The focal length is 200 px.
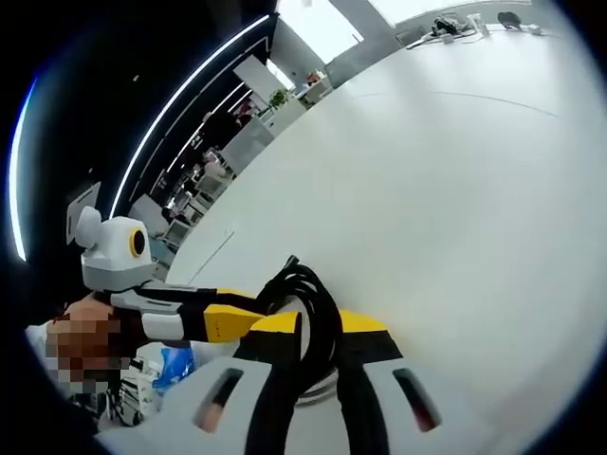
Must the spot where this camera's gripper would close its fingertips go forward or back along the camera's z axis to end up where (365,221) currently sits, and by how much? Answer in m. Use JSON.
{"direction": "forward", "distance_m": 0.048}

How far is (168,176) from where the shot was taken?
9.181ft

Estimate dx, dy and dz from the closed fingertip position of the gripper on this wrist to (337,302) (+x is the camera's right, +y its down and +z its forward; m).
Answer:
(0.006, 0.007, 0.014)

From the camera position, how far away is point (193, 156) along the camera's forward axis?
112.04 inches

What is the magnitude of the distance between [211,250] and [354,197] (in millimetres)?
395

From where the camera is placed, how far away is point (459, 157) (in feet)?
0.453

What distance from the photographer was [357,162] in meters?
0.249

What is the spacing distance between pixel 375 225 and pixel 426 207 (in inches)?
1.83

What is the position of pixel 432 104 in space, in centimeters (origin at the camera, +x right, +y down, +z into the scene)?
(17.1, -16.7, 21.6)

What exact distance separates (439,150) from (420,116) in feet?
0.312

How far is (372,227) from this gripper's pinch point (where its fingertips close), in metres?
0.074

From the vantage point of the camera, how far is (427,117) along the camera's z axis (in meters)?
0.206

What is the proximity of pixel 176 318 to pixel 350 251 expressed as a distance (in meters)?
0.148

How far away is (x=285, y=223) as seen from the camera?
0.906ft

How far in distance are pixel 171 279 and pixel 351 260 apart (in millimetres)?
891

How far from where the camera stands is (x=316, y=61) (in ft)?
11.254

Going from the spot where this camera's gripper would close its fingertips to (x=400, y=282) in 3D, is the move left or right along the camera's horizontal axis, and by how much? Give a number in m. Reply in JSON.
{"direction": "right", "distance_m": 0.046}

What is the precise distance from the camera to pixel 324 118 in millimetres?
527

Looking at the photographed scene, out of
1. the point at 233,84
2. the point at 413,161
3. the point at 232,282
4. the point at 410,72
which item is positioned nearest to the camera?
the point at 413,161

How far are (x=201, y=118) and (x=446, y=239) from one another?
19.896 ft

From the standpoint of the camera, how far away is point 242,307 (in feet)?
0.555

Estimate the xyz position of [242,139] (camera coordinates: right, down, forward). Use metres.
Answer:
(-0.563, -0.641, 1.424)

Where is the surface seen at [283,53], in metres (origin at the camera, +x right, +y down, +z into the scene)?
(-0.822, -4.517, 3.955)

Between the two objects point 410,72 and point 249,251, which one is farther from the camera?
point 410,72

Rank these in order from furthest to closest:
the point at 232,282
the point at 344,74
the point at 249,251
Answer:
the point at 344,74 > the point at 249,251 > the point at 232,282

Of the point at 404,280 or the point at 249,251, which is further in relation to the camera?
the point at 249,251

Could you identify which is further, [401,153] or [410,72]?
[410,72]
